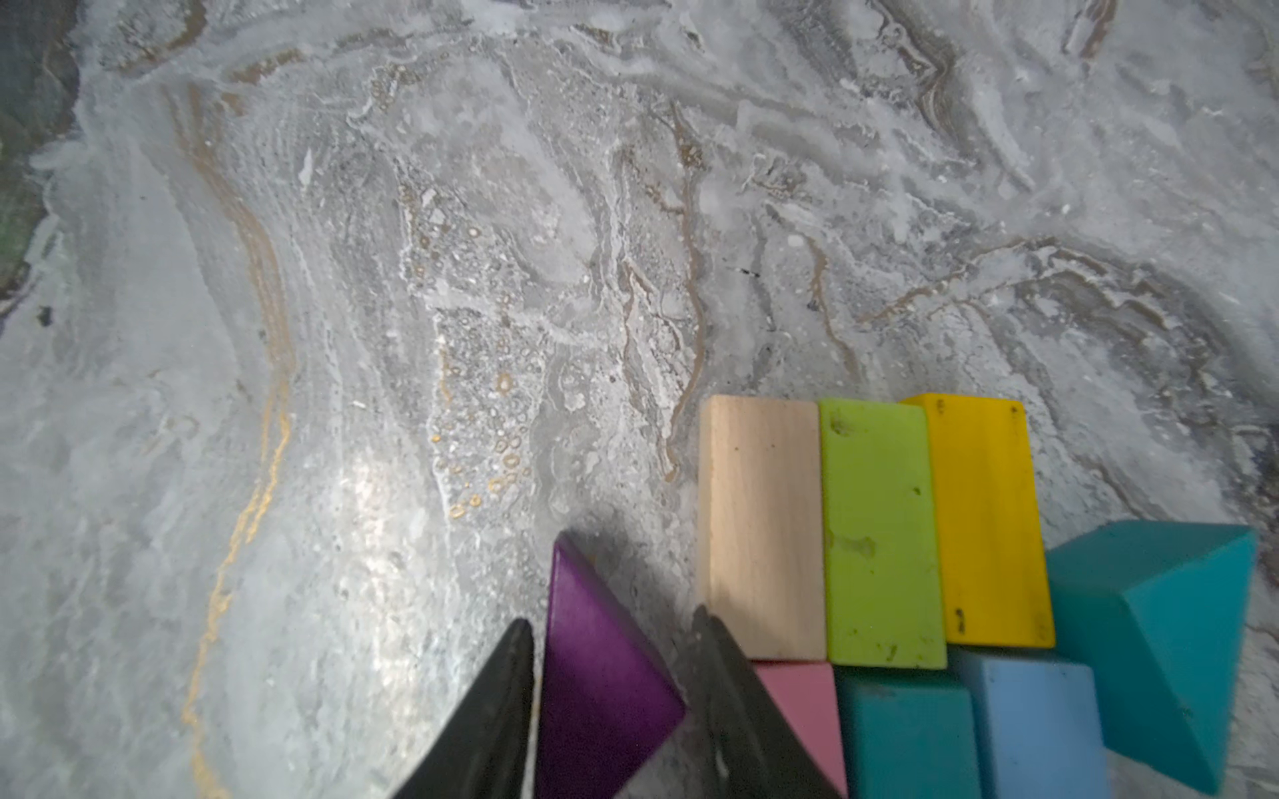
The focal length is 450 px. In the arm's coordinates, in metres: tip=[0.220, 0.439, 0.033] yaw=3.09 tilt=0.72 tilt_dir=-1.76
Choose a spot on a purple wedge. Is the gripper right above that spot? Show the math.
Purple wedge: pixel (601, 690)
Where the gripper would land: (622, 645)
Gap right in the image ≈ -0.005 m
Gap up in the image ≈ -0.004 m
Image right, in the arm's axes = (cos(yaw), sin(yaw)) = (cos(3.09), sin(3.09)) = (-0.999, 0.052)
Image up, in the arm's axes = (-sin(yaw), cos(yaw)) = (-0.052, -0.999)
Move = gap right × image right + gap up × image up = -0.005 × (-0.999, 0.052) + (-0.004) × (-0.052, -0.999) = (0.005, 0.004) m
Target = tip + move = (0.220, 0.439) + (0.005, 0.004) = (0.225, 0.443) m
Distance to move = √(0.005² + 0.004²) = 0.006 m
Lined up (within 0.02 m)? 0.006 < 0.02, so yes
